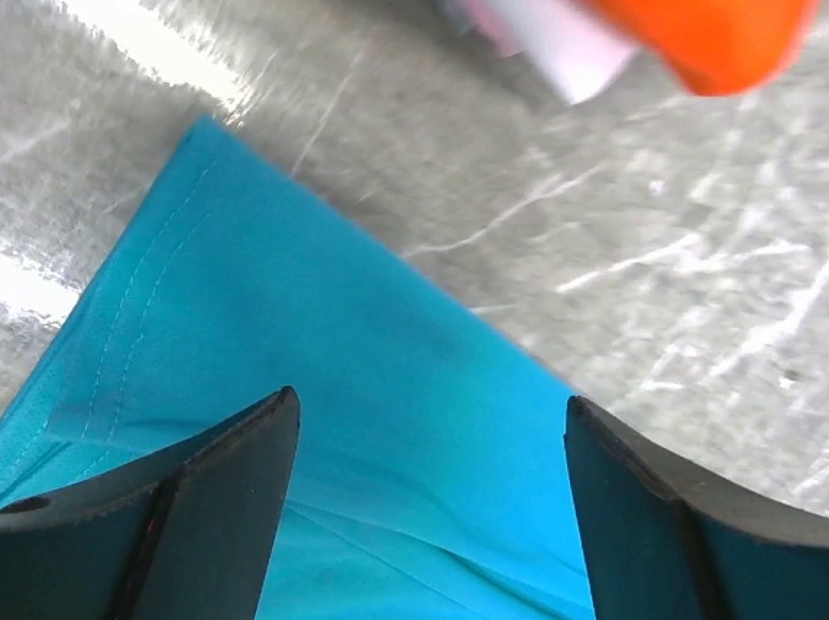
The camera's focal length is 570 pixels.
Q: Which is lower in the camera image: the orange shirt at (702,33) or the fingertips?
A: the fingertips
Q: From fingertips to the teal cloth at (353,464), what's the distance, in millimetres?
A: 95 millimetres
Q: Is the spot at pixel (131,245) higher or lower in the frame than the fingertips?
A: higher
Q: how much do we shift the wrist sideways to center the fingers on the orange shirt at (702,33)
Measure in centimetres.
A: 7.0 centimetres right
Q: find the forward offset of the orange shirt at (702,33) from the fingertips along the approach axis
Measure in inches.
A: 2.9 inches
